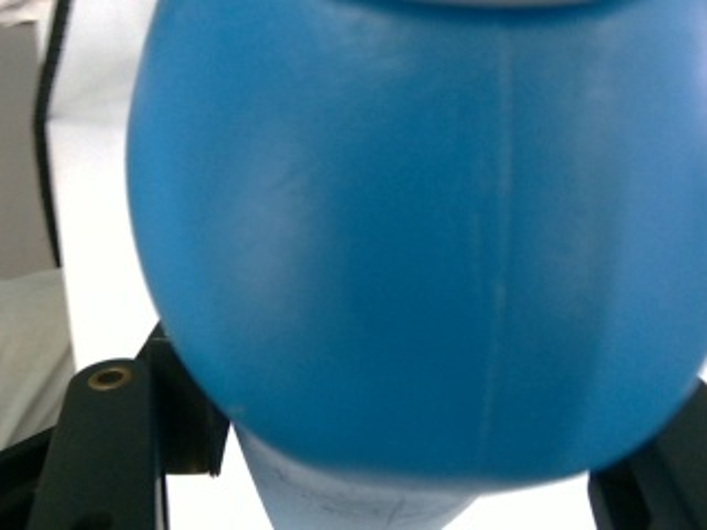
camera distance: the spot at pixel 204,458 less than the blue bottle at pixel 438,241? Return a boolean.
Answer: false
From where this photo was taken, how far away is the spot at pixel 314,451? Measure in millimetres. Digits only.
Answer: 62
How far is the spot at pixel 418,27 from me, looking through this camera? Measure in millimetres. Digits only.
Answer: 52
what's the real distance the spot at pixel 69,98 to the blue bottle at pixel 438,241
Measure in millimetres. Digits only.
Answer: 451
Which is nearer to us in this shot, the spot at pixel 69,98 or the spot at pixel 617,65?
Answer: spot at pixel 617,65
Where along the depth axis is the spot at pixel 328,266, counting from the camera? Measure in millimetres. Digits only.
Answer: 55
